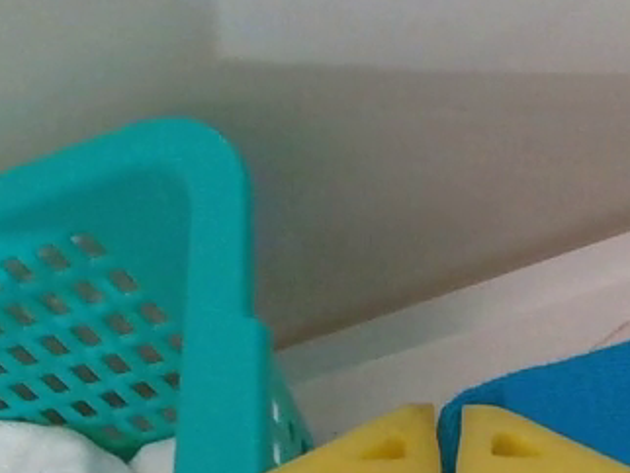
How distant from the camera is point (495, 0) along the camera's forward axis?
17.5cm

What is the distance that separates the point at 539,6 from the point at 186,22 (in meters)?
0.083

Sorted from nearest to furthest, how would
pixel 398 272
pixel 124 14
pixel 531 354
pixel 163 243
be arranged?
pixel 124 14 → pixel 163 243 → pixel 531 354 → pixel 398 272

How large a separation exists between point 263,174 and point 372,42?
5.4cm

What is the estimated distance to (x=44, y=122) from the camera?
0.200 metres

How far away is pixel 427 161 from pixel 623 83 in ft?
0.192

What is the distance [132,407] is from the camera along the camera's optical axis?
0.247 metres

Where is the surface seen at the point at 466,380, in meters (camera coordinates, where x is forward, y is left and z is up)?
(0.228, -0.045, -0.042)

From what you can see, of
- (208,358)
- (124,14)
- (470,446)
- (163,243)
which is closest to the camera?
(470,446)

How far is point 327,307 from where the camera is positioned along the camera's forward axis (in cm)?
26.8

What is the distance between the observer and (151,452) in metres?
0.249

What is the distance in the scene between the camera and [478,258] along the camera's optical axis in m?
0.249

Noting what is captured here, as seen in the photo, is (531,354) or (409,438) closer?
(409,438)

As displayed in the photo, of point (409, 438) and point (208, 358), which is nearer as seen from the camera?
point (409, 438)

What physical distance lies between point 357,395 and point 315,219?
5.6cm

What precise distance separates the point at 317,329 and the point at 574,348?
0.091 m

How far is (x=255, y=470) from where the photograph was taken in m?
0.127

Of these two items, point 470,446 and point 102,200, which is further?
point 102,200

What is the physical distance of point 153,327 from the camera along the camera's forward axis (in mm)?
222

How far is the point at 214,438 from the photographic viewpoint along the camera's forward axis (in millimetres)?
133

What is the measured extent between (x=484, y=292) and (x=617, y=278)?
4.2 cm

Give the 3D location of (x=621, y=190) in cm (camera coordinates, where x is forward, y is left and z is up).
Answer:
(22.9, -9.5, 1.4)

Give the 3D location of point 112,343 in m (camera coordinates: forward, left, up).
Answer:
(0.227, 0.055, -0.029)
